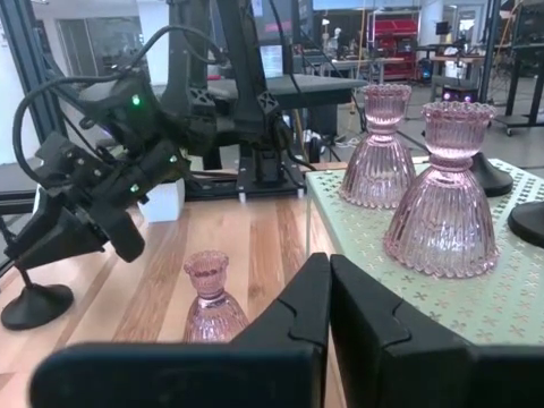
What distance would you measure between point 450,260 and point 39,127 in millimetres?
655

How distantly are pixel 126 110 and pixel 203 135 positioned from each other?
0.090m

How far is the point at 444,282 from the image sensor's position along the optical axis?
19.9 centimetres

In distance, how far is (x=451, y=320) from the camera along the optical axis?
171 mm

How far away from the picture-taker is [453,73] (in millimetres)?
4890

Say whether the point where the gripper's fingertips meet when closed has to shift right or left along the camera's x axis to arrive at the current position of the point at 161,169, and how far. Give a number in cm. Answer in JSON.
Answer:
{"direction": "left", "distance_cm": 13.5}

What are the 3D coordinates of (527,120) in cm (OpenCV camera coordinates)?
(297.6, -97.1, 411.4)

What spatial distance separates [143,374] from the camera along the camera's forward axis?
37mm

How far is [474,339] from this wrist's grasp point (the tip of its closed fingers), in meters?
0.098

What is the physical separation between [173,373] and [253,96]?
0.607 m

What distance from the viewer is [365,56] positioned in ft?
16.733

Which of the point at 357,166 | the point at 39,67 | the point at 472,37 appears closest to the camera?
the point at 357,166

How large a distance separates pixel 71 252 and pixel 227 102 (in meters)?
0.339

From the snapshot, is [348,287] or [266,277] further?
[266,277]

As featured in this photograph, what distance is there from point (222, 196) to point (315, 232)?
21.3 cm

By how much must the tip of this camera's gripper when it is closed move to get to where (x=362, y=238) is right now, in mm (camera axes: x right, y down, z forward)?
(44, 4, 141)

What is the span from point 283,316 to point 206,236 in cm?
49.9

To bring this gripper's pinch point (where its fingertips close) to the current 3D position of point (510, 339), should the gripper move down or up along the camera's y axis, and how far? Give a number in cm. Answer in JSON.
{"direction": "down", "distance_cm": 4.1}

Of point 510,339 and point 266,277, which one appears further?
point 266,277

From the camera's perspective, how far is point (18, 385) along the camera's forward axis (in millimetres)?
324

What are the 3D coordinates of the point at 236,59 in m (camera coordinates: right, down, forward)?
(-0.055, -0.224, 0.579)

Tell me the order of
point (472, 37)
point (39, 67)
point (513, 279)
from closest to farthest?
point (513, 279), point (39, 67), point (472, 37)

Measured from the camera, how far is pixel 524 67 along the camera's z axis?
4.199 meters

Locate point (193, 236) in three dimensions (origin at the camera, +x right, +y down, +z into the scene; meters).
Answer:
(-0.116, 0.048, 0.558)

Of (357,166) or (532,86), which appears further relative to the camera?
(532,86)

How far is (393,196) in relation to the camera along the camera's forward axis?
28.7 cm

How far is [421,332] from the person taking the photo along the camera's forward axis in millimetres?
61
